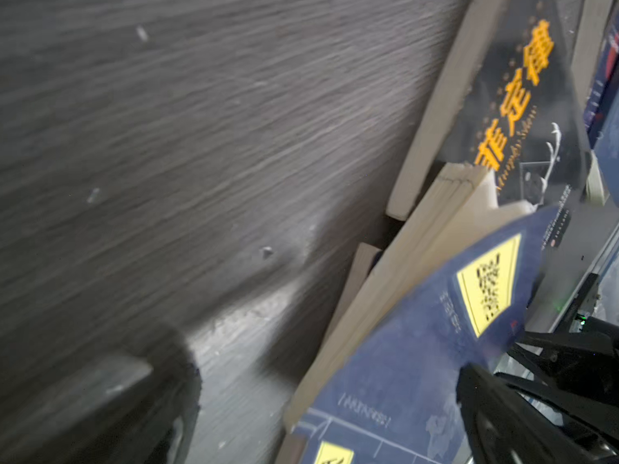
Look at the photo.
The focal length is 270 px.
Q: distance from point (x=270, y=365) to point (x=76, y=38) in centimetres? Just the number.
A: 11.8
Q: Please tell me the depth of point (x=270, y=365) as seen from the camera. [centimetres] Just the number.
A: 12.1
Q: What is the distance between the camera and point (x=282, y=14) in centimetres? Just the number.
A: 9.2
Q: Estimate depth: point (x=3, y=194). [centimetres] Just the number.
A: 7.0
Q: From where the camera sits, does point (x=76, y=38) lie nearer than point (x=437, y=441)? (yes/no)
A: Yes.
